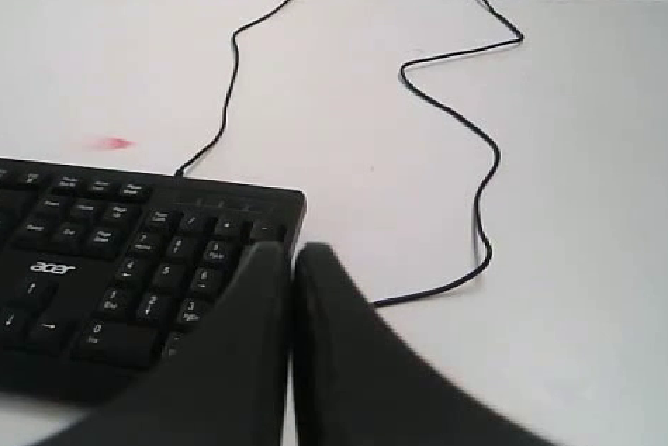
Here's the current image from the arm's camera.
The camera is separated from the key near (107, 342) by 29.5 centimetres.
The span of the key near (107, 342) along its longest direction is 3.3 centimetres.
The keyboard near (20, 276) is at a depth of 32.6 centimetres.
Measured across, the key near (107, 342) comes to 1.7 centimetres.
